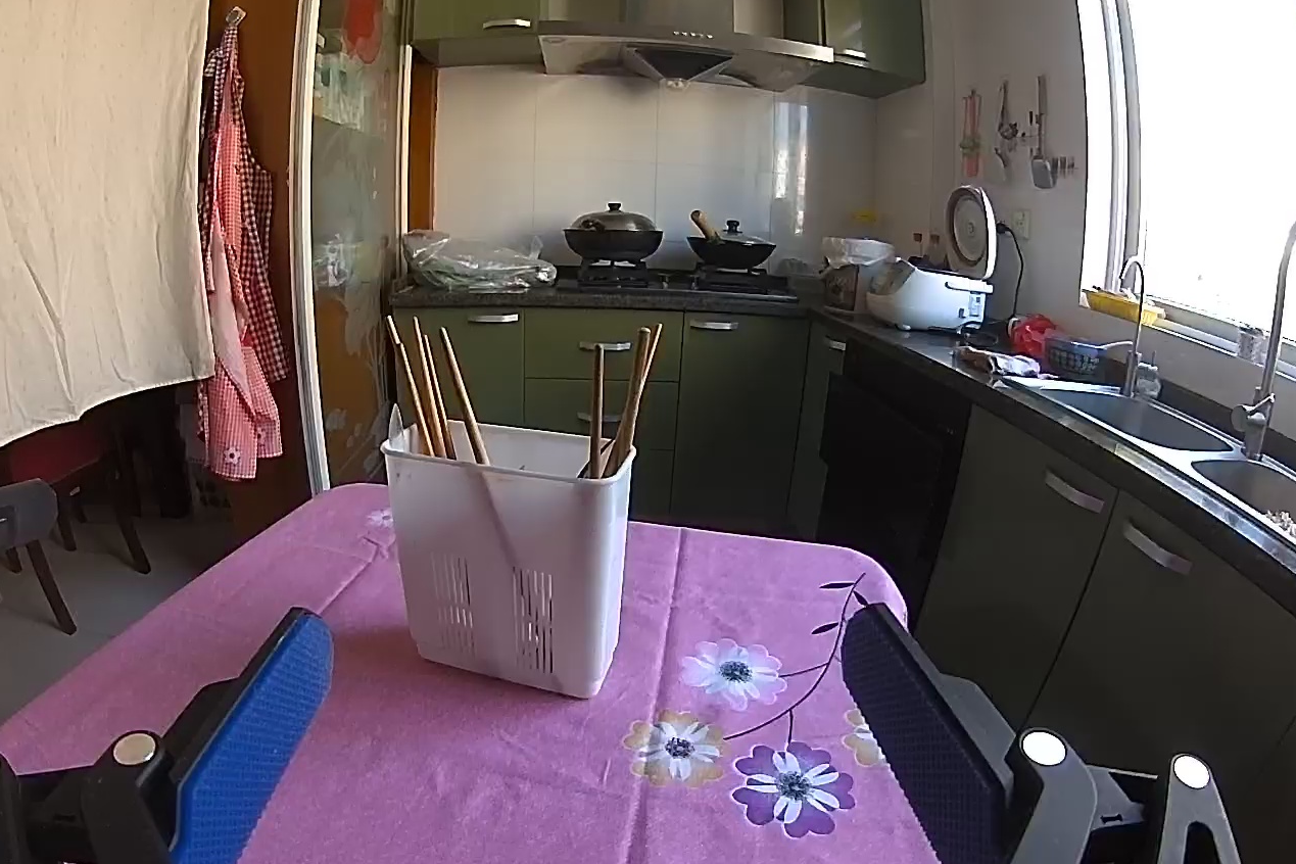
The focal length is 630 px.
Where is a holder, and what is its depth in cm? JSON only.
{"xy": [514, 558], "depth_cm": 35.3}
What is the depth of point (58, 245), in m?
0.78
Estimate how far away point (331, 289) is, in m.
1.42
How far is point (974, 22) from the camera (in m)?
1.39
